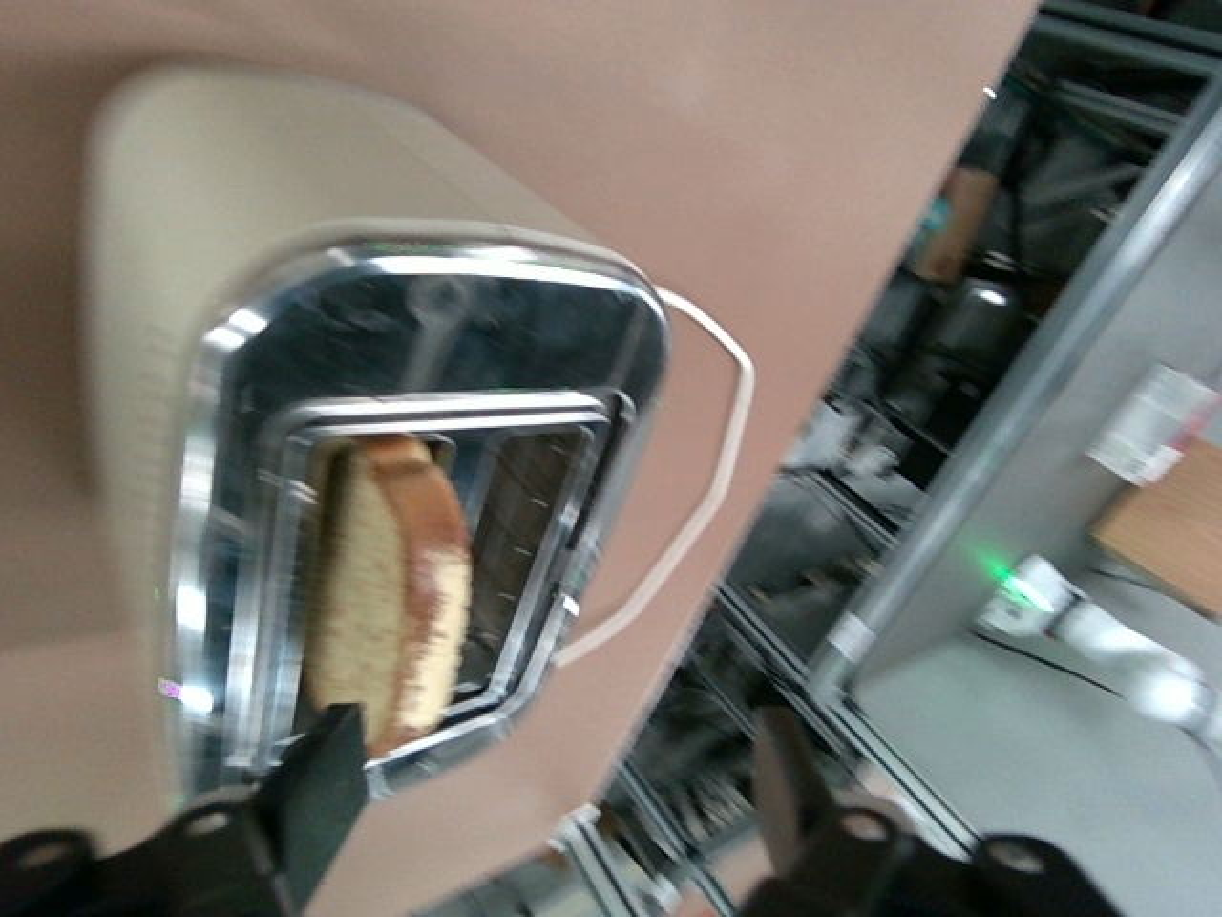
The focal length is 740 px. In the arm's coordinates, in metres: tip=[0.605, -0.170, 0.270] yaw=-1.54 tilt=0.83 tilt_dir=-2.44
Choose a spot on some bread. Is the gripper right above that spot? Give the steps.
Bread: at (392, 583)
Going straight down, the gripper lands at: (461, 580)
Offset right in the picture ≈ -0.015 m
Offset up in the picture ≈ -0.001 m
Picture right, in the arm's axes = (cos(yaw), sin(yaw)) = (cos(-1.54), sin(-1.54)) = (0.031, -1.000)
Picture up, in the arm's axes = (-sin(yaw), cos(yaw)) = (1.000, 0.031)
Move = offset right * picture right + offset up * picture up = -0.015 * (0.031, -1.000) + (-0.001) * (1.000, 0.031) = (-0.001, 0.015) m
New position = tip + move = (0.605, -0.170) + (-0.001, 0.015) = (0.604, -0.155) m
Distance to move = sqrt((-0.001)^2 + 0.015^2) = 0.015 m
Lined up (within 0.02 m)? 0.015 < 0.02, so yes
